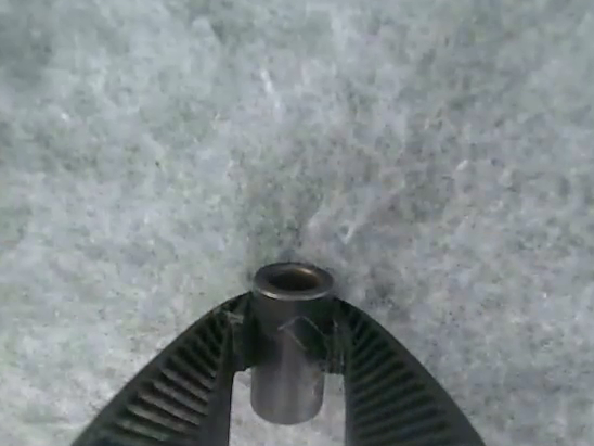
From this vantage point, how far off is the point at <142, 196>, in mm? Digits only. 121
What's the depth of the point at <454, 381> in this frame, in mm? Digits only. 128
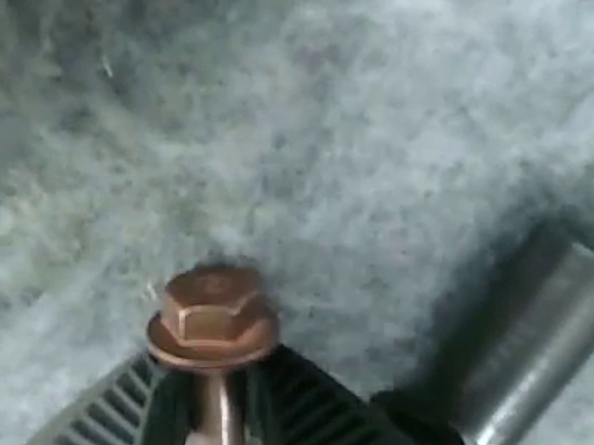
From this vantage point, how far off is the point at <247, 380>, in mm? Digits only. 108
What's the depth of the point at <522, 135> in this frame, in mm? Digits only. 104
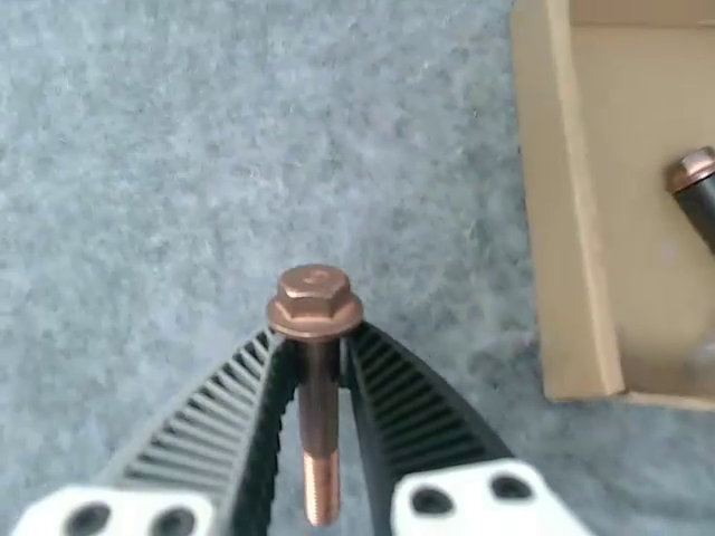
From this vantage point, how far off is the point at <444, 439>, in mm? Digits only. 84
What's the depth of the point at <487, 324> in this frame, in mm? Digits only. 165
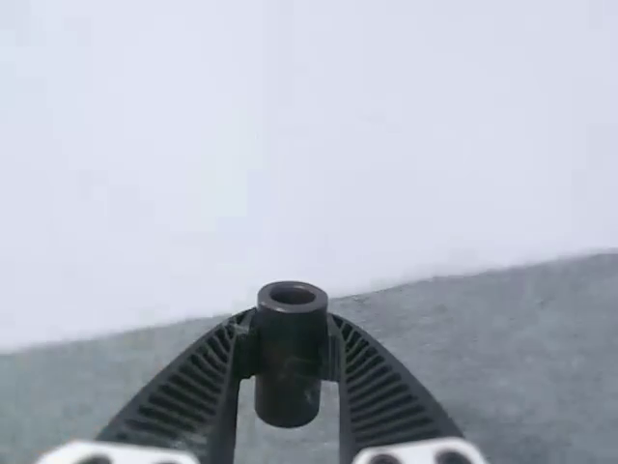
From this vantage point, how far off is the point at <119, 309>, in mm? Digits only. 323
What's the depth of the point at <74, 82> in this frame, in mm? Digits only. 258
